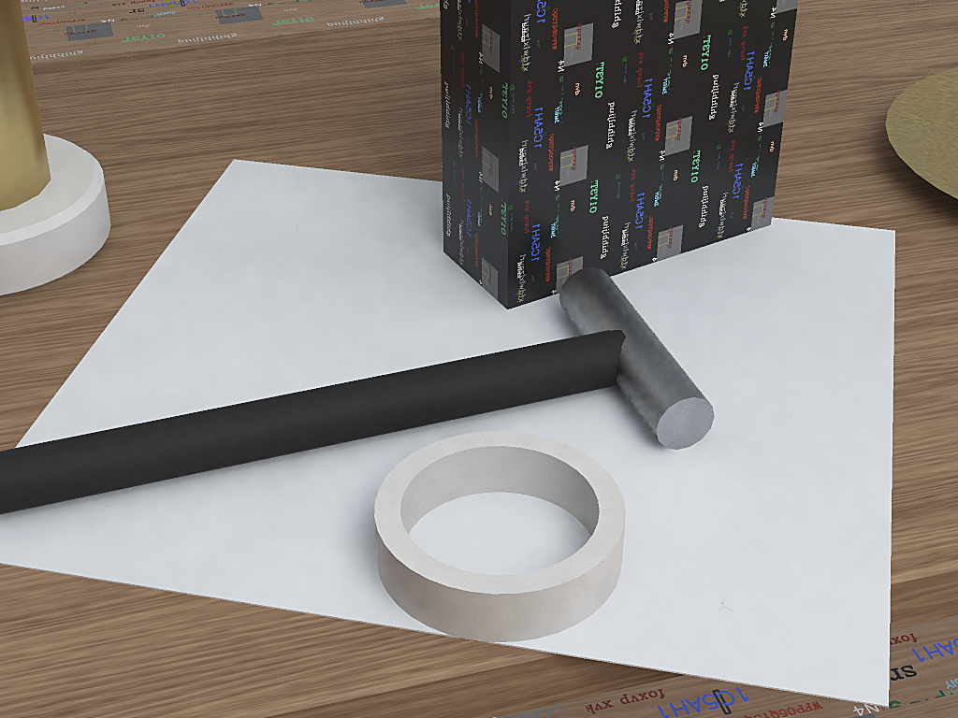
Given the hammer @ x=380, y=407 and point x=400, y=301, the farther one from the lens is point x=400, y=301.
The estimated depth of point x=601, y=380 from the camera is 27.2 inches.
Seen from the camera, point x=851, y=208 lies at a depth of 33.1 inches.
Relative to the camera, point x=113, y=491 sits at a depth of 25.4 inches.
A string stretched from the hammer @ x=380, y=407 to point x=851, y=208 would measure 12.5 inches.
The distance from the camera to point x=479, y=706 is 22.7 inches.
